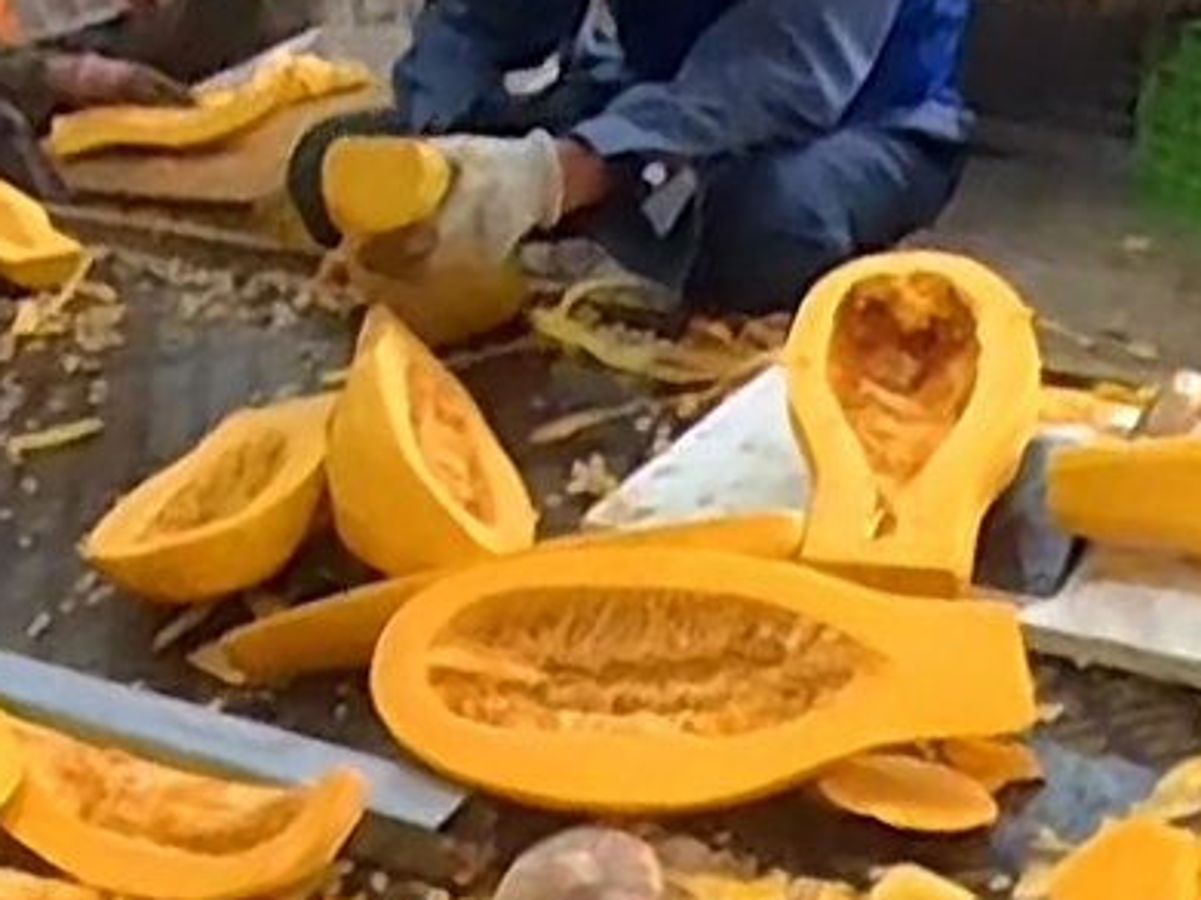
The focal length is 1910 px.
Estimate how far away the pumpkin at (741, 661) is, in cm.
106.1
